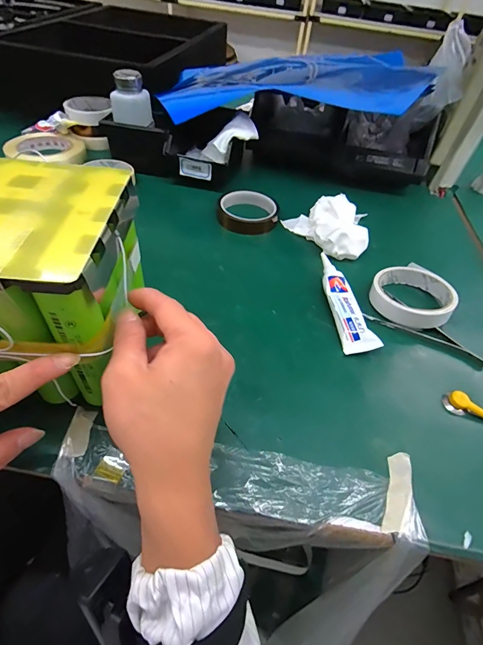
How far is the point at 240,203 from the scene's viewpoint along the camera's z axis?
1.709 feet

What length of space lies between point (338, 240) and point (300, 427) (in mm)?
255

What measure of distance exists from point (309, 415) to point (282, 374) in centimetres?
4.8

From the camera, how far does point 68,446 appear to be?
0.846 ft

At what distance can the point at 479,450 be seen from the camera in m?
0.28

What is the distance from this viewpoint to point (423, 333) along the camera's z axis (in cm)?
36.5

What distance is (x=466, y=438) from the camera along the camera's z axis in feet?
0.96

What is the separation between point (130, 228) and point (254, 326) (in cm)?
15.7

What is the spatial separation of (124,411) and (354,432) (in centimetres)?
19.7

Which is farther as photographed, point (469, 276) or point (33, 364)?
point (469, 276)

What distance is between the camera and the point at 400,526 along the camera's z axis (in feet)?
0.79

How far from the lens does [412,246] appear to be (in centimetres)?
48.9

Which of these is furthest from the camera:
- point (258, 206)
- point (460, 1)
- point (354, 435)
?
point (460, 1)

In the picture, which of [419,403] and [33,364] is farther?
[419,403]

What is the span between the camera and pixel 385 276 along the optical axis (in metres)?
0.41

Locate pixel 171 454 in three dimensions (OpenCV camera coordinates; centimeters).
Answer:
(-3.7, 6.9, 17.6)

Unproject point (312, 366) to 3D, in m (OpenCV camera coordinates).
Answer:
(0.070, 0.043, 0.333)

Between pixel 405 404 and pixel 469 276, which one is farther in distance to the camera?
pixel 469 276

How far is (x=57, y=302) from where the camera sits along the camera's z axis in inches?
7.56

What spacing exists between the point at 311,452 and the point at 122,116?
55.9 cm

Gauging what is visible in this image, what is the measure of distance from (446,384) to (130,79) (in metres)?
0.58

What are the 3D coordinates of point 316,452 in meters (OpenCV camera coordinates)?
(0.061, 0.105, 0.272)

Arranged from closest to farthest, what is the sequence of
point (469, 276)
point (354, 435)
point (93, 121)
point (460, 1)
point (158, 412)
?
point (158, 412) → point (354, 435) → point (469, 276) → point (93, 121) → point (460, 1)
